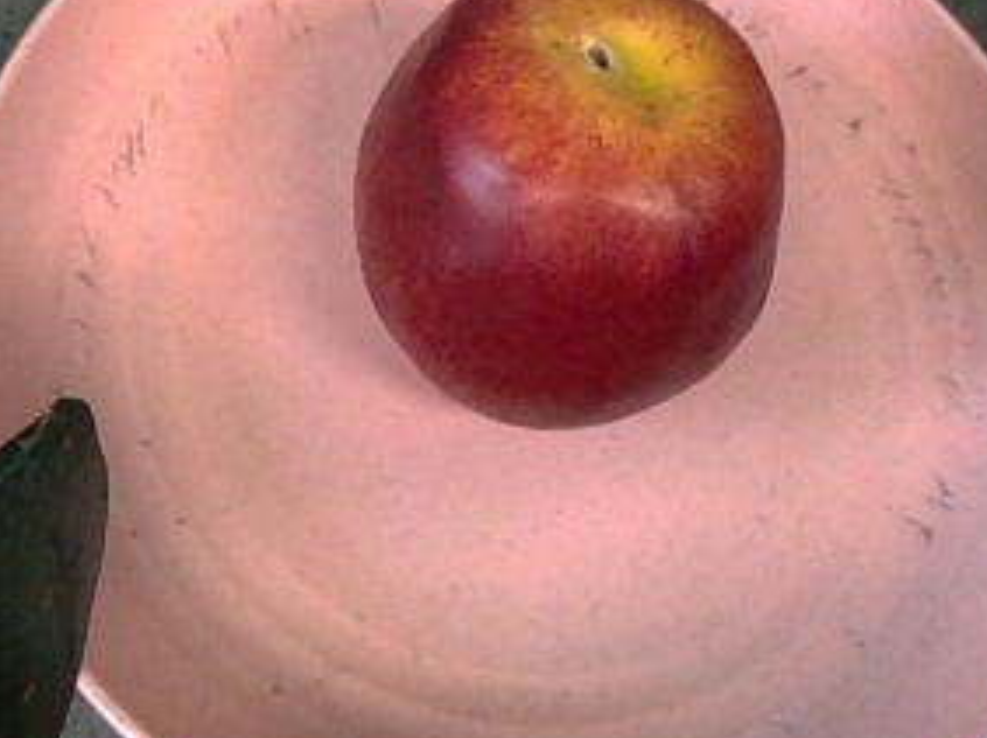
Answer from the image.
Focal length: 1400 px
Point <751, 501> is 0 millimetres above the countertop.
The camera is 254 millimetres above the countertop.
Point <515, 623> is 0 millimetres above the countertop.
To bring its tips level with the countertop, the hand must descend 160 millimetres.
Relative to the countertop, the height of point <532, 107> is 70 millimetres.
